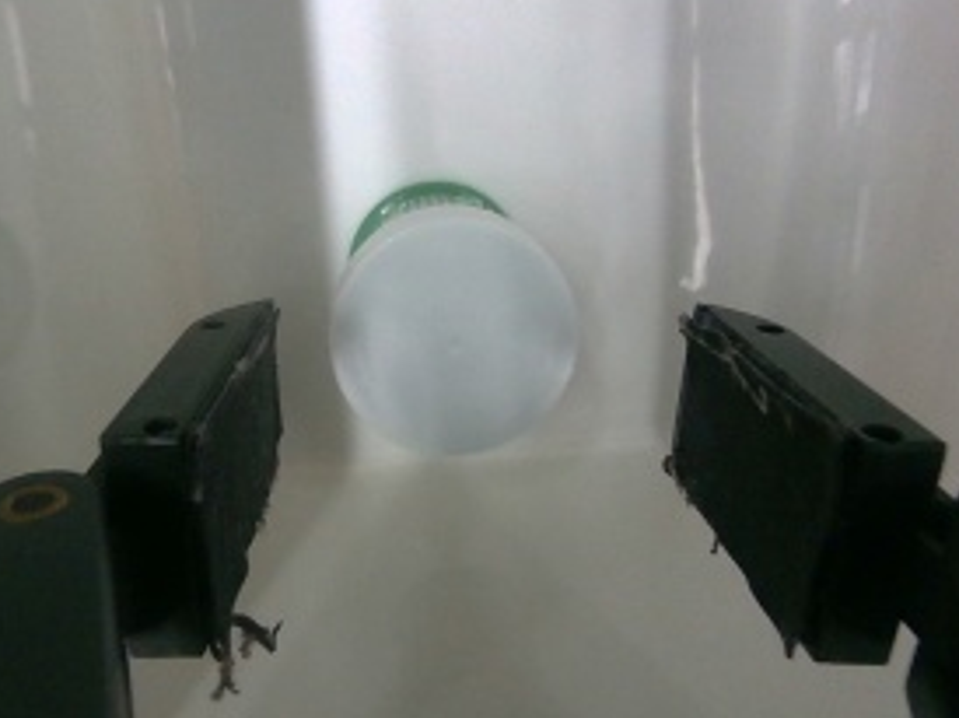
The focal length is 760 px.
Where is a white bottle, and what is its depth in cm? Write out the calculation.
Location: (453, 302)
Endpoints: (359, 412), (532, 239)
Span in pixels = √((532 − 359)² + (412 − 239)²) = 245 px
Physical span ≈ 3.9 cm
Distance = focal length × physical span / span in pixels = 760 × 3.9 / 245 = 12.1 cm
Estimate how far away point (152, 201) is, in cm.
17.4
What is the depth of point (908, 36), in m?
0.164
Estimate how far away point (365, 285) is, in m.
0.119
